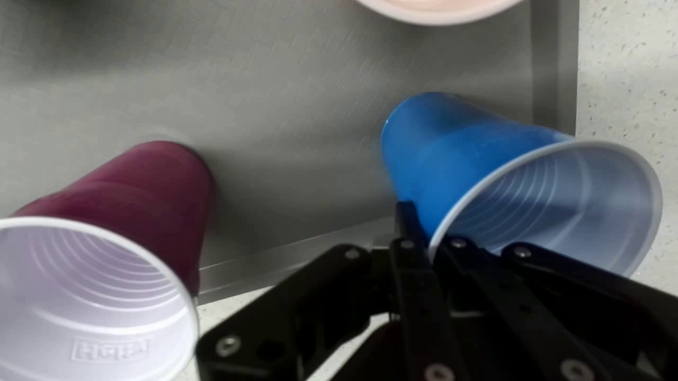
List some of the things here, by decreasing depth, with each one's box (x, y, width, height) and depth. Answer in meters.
gray tray: [0, 0, 578, 302]; 0.236 m
pink cup: [0, 141, 212, 240]; 0.198 m
maroon plastic cup: [13, 141, 199, 155]; 0.170 m

